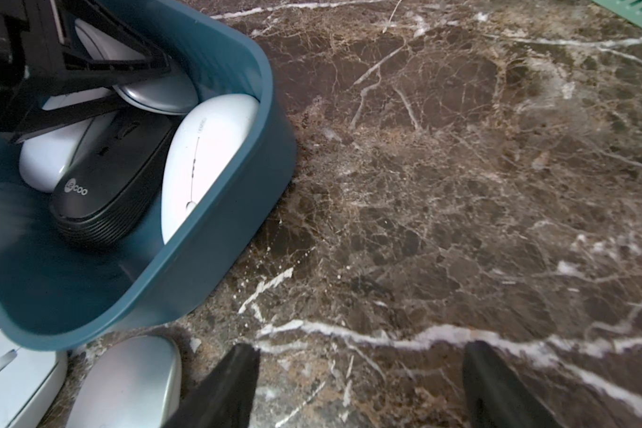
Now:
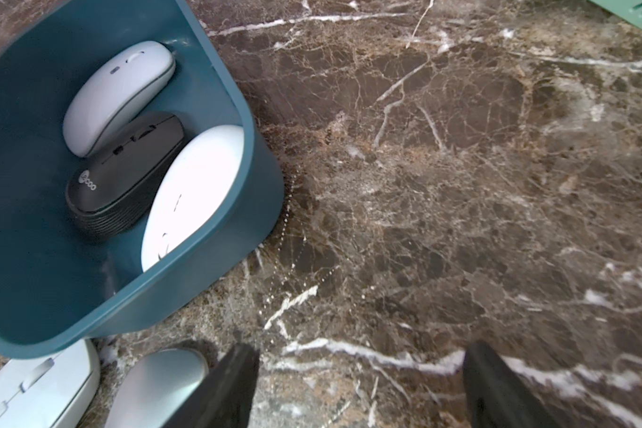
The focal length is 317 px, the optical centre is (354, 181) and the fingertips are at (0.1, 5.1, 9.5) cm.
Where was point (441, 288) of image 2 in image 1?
[416, 265]
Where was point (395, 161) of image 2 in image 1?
[372, 143]
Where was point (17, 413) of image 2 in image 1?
out of view
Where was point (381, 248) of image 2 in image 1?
[357, 228]
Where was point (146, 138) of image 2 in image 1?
[132, 134]
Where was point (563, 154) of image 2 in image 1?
[536, 131]
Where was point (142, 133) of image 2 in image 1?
[126, 131]
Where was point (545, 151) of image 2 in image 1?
[518, 129]
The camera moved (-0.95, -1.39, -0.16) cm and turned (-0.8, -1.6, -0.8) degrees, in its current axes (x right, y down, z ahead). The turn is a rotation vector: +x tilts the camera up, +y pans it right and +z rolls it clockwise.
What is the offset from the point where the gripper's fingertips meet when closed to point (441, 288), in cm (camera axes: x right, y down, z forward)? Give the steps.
Same point in image 1: (416, 265)
Lens distortion: small
Without the rotation = (416, 265) rotated by (0.8, 1.6, 0.8) degrees = (424, 262)
Parallax in y = 262 - 288 = -26 px
Pixels from centre = 262 - 181 = 81 px
Depth = (focal length × move down - pixels from centre × move ahead) / parallax = (317 × (-1.39) - 81 × (-0.16)) / (-26) = (-440.63 - (-12.96)) / (-26) = -427.67 / (-26) = 16.4 cm
Right of the camera ≈ 4.5 cm
Down from the camera ≈ 5.2 cm
Offset = (right, down, depth) - fingertips = (4.5, 5.2, 16.4) - (0.1, 5.1, 9.5) = (4.4, 0.1, 6.9) cm
Between the fingers? no
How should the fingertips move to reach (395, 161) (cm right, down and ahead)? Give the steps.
Same point in image 1: (372, 143)
Lens distortion: small
Without the rotation = (372, 143) rotated by (0.8, 1.6, 0.8) degrees = (381, 139)
Parallax in y = 139 - 161 = -22 px
Pixels from centre = 139 - 181 = -42 px
Depth = (focal length × move down - pixels from centre × move ahead) / parallax = (317 × (-1.39) - (-42) × (-0.16)) / (-22) = (-440.63 - 6.72) / (-22) = -447.35 / (-22) = 20.3 cm
Right of the camera = (x - centre x) × depth / focal length = (395 - 354) × 20.3 / 317 = 2.6 cm
Down from the camera = (y - centre y) × depth / focal length = (161 - 181) × 20.3 / 317 = -1.3 cm
Offset = (right, down, depth) - fingertips = (2.6, -1.3, 20.3) - (0.1, 5.1, 9.5) = (2.5, -6.4, 10.8) cm
Between the fingers? no
